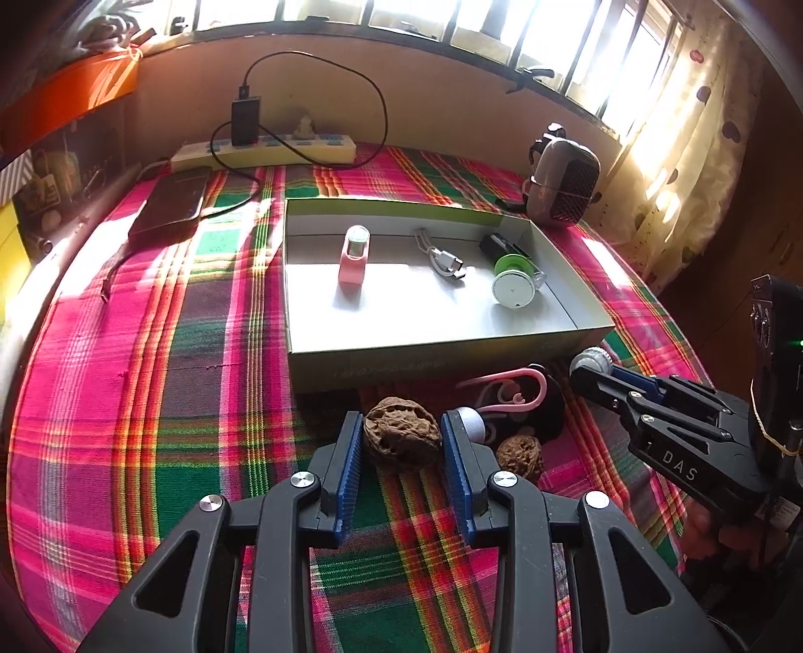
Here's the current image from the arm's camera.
- If the robot picked up the pink clip located at (353, 254) and carried it to the pink ear hook located at (541, 389), would that object end up farther from the camera or closer to it than where it started?
= closer
- To place the phone located at (173, 204) at the horizontal centre of the image, should we move it left or right?
= right
- Is the pink ear hook located at (541, 389) found to the left or right of the open grey box located at (402, 359) in this wrist-cam image?
= right
- Does the wrinkled brown walnut located at (402, 432) measure wider than 1.8 cm? Answer yes or no.
= Yes.
